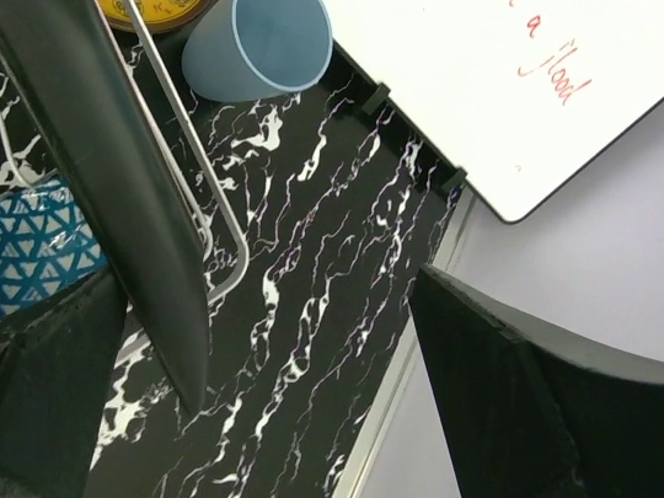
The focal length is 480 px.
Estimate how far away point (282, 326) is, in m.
0.43
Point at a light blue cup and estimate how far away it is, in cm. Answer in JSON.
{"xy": [252, 33], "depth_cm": 35.8}
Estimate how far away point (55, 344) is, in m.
0.10
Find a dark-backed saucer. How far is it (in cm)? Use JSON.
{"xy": [85, 132], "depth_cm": 10.5}
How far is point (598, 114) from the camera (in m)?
0.53
